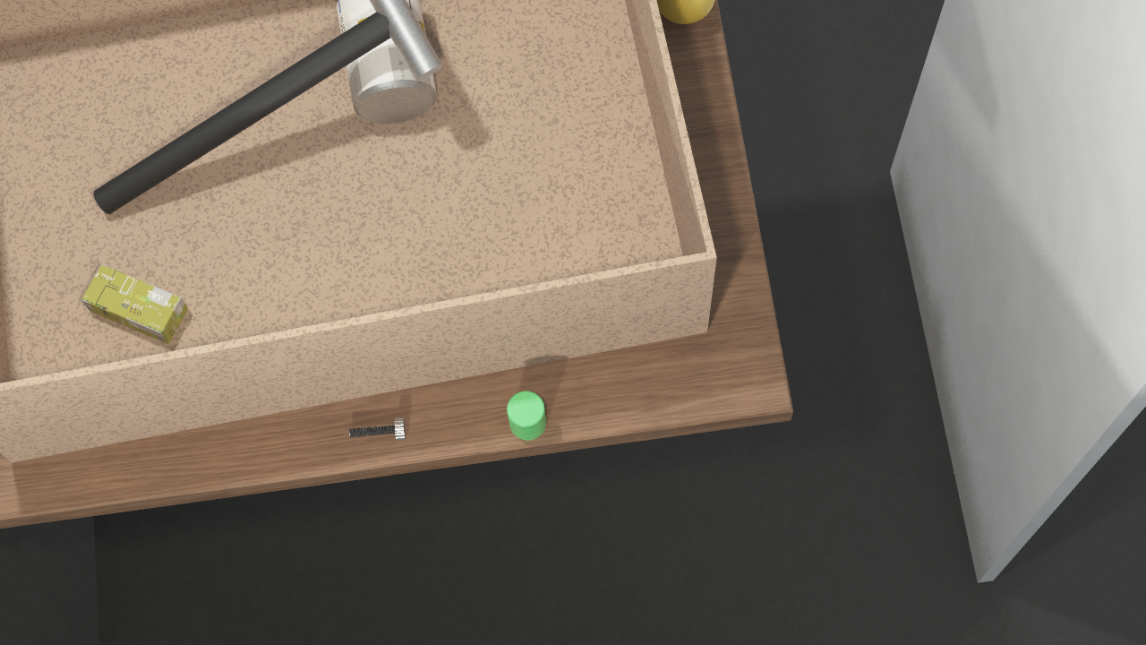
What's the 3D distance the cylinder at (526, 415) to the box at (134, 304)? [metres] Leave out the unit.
0.4

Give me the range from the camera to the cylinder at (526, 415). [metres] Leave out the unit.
1.5

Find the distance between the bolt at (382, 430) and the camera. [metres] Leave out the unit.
1.6

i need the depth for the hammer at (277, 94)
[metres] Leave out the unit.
1.6

